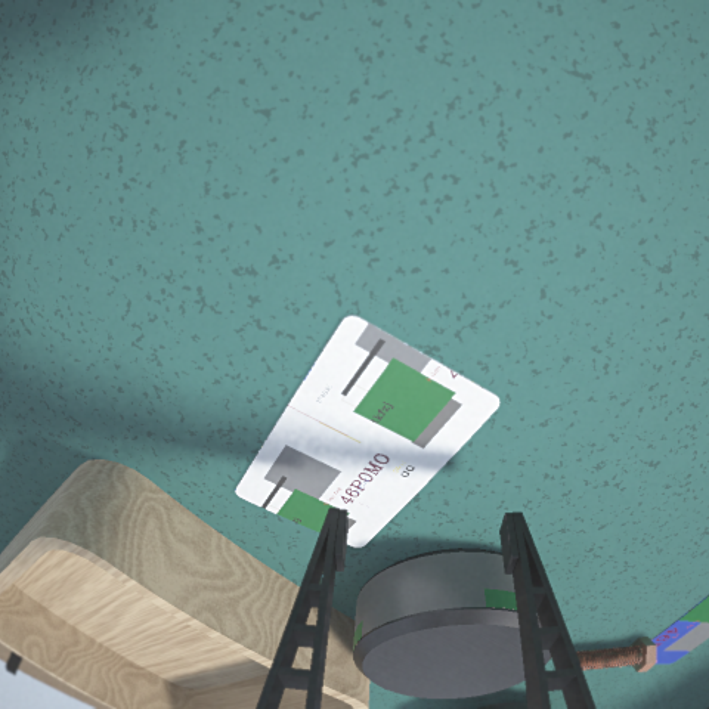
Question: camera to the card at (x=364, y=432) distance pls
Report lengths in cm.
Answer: 15.6 centimetres

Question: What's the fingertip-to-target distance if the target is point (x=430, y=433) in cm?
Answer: 2.8 centimetres

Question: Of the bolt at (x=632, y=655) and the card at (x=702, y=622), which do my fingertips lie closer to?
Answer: the bolt

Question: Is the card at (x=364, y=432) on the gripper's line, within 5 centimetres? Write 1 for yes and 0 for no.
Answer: 1

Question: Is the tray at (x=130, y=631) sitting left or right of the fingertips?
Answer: left

